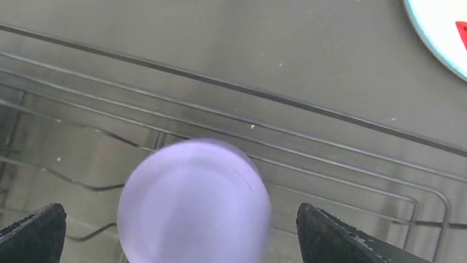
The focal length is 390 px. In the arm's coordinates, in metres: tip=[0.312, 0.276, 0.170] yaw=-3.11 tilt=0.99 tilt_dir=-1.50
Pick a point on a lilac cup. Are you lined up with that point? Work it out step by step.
Lilac cup: pixel (192, 215)
Going straight down, the gripper lands at: (180, 211)
Offset right in the image ≈ 0.005 m
Offset up in the image ≈ -0.001 m
Image right, in the arm's axes = (cos(yaw), sin(yaw)) = (cos(-3.11), sin(-3.11)) = (-1.000, -0.032)
Image up, in the arm's axes = (-sin(yaw), cos(yaw)) = (0.032, -1.000)
Move = offset right * image right + offset up * image up = 0.005 * (-1.000, -0.032) + (-0.001) * (0.032, -1.000) = (-0.005, 0.001) m
Target = tip + move = (0.312, 0.276) + (-0.005, 0.001) = (0.307, 0.277) m
Length of the move = sqrt((-0.005)^2 + 0.001^2) = 0.005 m
Lined up (within 0.02 m)? 0.005 < 0.02, so yes
